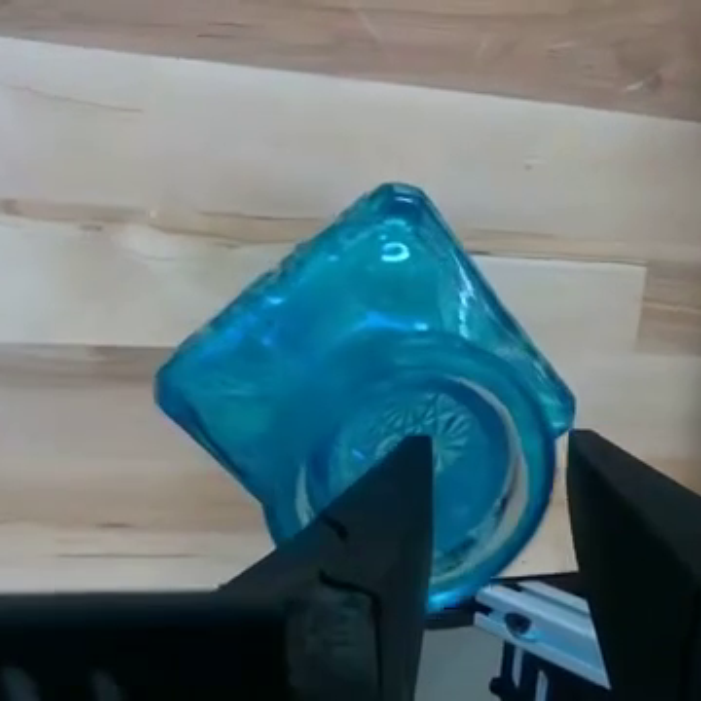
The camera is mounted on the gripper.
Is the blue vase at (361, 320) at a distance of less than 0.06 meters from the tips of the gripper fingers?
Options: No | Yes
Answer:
Yes
